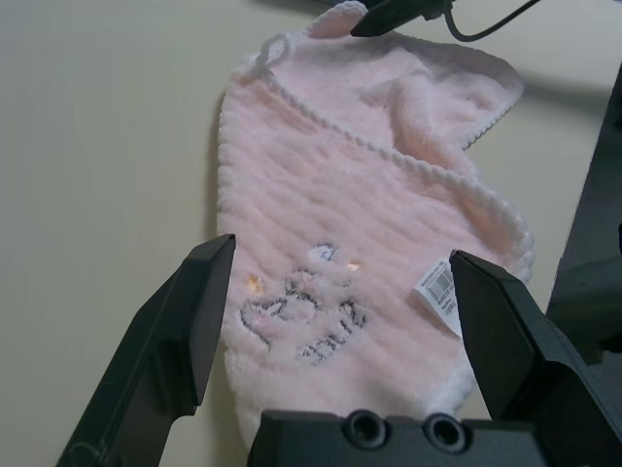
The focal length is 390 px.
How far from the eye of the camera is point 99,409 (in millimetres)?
64

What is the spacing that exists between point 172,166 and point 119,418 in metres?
0.218

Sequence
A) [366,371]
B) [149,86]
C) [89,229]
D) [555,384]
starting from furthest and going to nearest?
[149,86], [89,229], [366,371], [555,384]

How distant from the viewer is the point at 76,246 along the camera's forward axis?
0.216 meters

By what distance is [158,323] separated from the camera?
0.081m

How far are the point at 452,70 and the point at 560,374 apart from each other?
0.318 m

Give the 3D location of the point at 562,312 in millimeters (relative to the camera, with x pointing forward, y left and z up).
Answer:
(417, -275, -84)

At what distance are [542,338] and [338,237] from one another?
0.136 metres

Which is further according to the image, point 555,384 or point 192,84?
point 192,84

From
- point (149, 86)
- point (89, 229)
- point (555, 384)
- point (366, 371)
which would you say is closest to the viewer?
point (555, 384)

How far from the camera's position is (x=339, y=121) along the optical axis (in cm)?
28.5

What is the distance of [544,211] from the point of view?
24.2 cm

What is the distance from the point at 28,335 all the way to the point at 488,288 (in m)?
0.201

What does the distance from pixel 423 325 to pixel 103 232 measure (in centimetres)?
18.3

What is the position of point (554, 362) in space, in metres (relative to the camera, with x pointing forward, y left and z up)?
(0.076, -0.049, -0.025)

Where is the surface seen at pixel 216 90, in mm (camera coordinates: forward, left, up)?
(320, 79, 121)

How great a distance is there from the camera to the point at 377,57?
339mm

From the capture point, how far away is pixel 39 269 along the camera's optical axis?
206 mm

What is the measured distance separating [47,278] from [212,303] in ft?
0.502

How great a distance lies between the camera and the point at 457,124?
0.289m

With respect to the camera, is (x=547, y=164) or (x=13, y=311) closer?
(x=13, y=311)

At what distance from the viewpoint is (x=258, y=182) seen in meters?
0.235

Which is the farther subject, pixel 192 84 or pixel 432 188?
pixel 192 84
